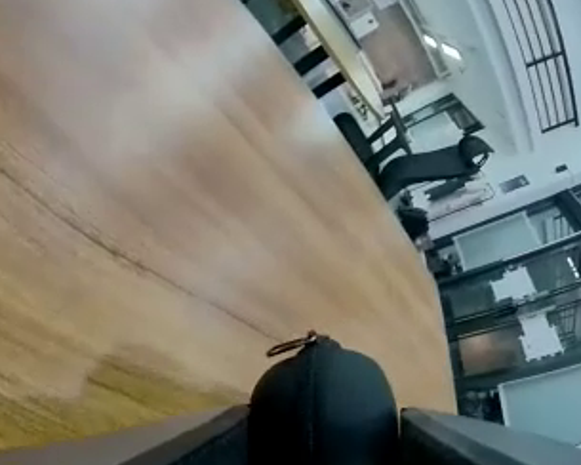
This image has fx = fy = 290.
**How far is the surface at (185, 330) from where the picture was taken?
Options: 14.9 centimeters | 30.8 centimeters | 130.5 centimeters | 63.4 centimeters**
14.9 centimeters

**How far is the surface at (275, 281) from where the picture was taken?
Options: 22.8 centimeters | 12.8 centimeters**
22.8 centimeters

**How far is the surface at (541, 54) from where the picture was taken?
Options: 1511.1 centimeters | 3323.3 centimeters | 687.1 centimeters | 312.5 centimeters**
312.5 centimeters

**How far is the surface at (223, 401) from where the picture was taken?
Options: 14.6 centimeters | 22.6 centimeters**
14.6 centimeters

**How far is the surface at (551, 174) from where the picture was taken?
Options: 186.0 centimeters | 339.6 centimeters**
339.6 centimeters

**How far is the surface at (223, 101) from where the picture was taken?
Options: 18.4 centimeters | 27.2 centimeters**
27.2 centimeters

